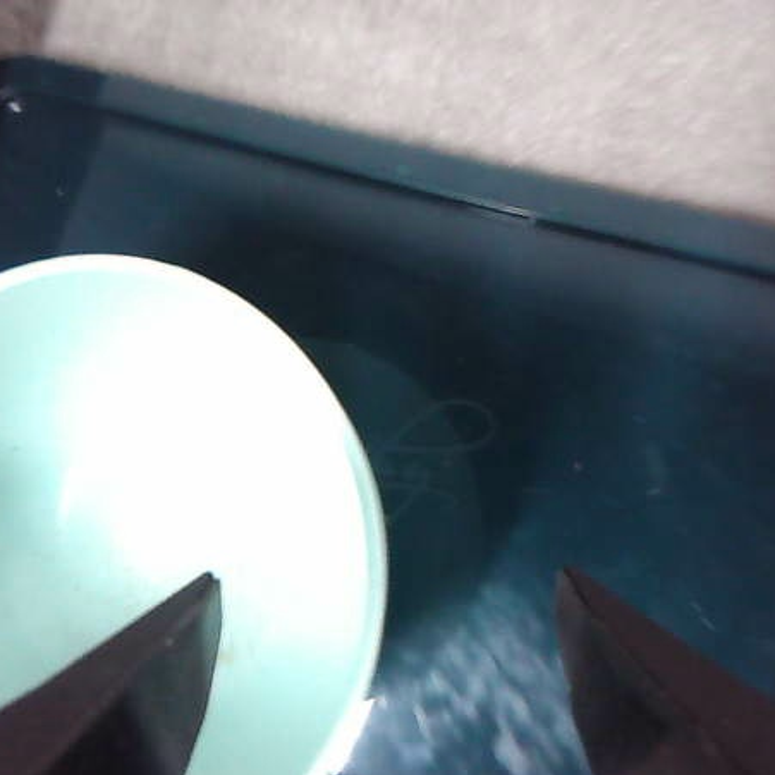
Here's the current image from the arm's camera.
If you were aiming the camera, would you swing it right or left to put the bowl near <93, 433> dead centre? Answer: left
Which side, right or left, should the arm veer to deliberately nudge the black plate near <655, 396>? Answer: right
